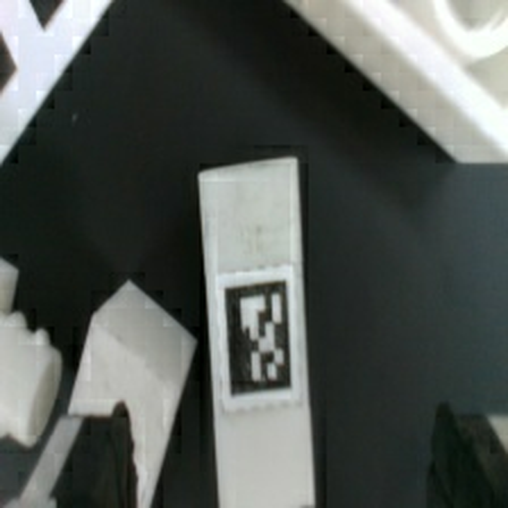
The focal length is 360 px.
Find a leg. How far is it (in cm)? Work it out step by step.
Pixel: (255, 273)
Endpoints: (209, 336), (304, 331)
Apparent span = √((304 − 209)² + (336 − 331)²) = 95 px
Physical span ≈ 3.0 cm
Distance from the camera = focal length × physical span ÷ apparent span = 360 × 3.0 ÷ 95 = 11.4 cm
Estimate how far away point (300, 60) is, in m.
0.135
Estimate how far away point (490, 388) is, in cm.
14.3
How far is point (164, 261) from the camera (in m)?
0.141
